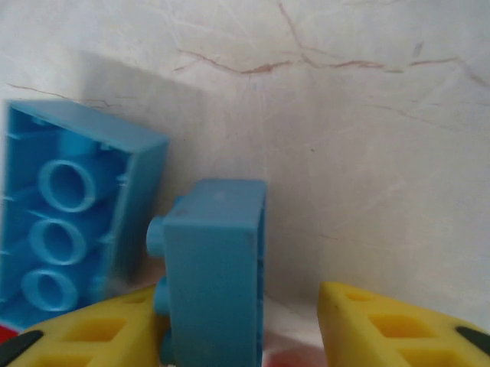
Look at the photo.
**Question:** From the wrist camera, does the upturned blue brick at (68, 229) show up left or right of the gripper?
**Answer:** left

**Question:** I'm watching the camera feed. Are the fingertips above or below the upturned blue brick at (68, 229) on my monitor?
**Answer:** below

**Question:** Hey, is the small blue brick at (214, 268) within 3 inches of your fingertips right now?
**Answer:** yep

